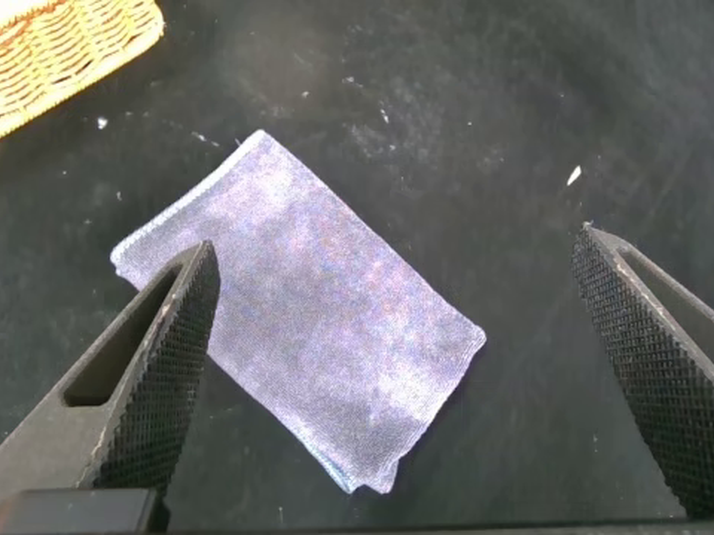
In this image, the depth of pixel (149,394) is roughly 0.083 m.
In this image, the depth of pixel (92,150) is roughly 0.266 m.
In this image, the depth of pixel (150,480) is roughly 0.083 m.
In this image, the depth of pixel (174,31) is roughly 0.307 m.
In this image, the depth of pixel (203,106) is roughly 0.293 m.
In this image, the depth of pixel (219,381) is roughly 0.243 m.
